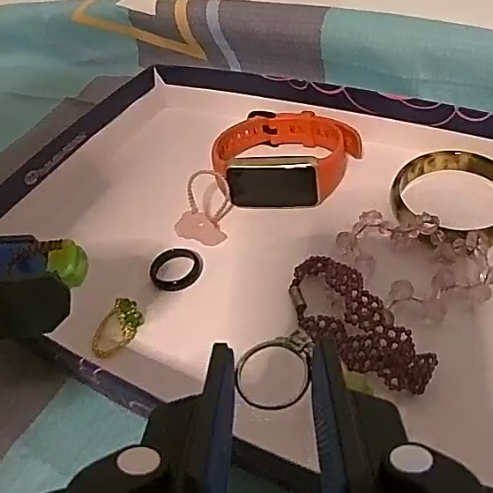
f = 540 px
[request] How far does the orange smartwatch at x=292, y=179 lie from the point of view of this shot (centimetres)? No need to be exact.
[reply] It's about 24 cm away.
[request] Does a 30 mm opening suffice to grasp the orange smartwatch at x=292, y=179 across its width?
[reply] no
